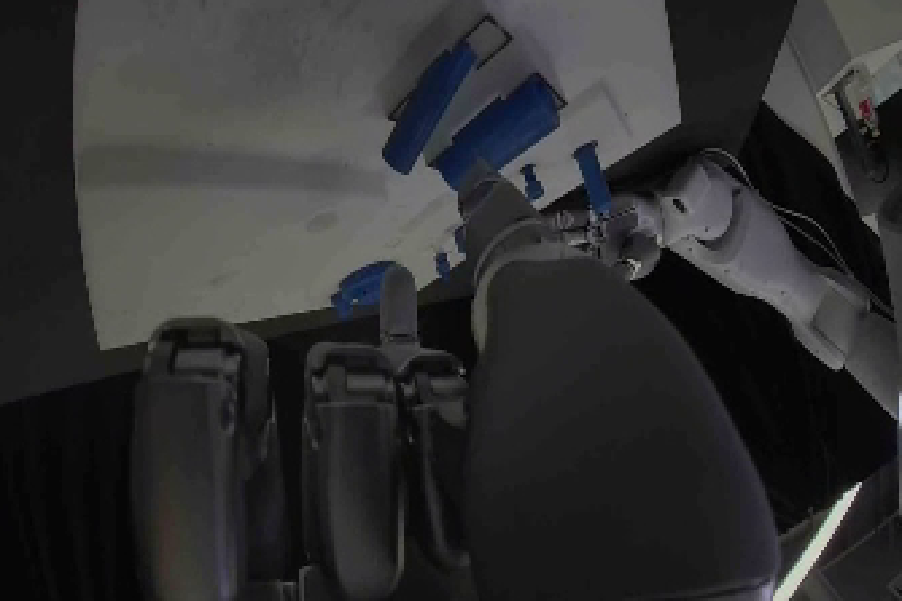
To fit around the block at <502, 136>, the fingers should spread 0.024 m.
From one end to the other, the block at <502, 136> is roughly 0.060 m.
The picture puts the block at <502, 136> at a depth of 0.150 m.
